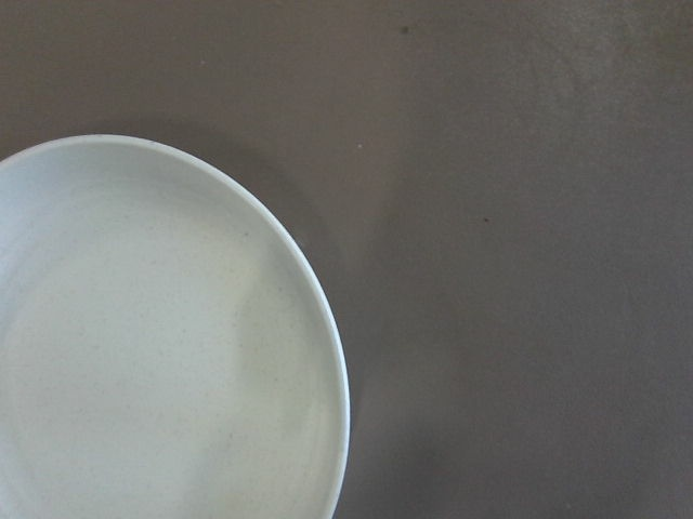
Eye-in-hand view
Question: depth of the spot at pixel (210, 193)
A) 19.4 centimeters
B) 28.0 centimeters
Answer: A)

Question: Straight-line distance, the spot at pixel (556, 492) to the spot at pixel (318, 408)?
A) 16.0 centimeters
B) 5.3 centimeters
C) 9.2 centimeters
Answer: C)

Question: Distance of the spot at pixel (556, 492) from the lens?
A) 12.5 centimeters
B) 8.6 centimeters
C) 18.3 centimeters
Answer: C)

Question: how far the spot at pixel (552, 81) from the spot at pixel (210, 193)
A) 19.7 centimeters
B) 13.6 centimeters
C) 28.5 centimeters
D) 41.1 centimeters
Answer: B)

